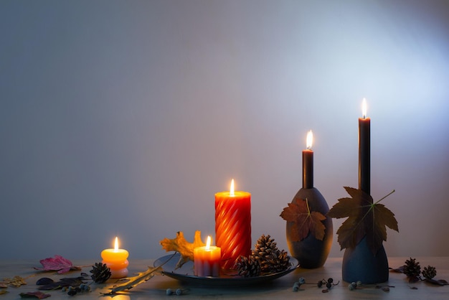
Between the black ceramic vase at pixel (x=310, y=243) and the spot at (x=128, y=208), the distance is two feet.
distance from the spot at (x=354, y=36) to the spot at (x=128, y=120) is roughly two feet
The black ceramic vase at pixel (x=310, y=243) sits six feet from the camera.
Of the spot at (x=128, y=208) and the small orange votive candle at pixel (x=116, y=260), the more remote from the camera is the spot at (x=128, y=208).
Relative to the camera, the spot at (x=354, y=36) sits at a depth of seven feet.
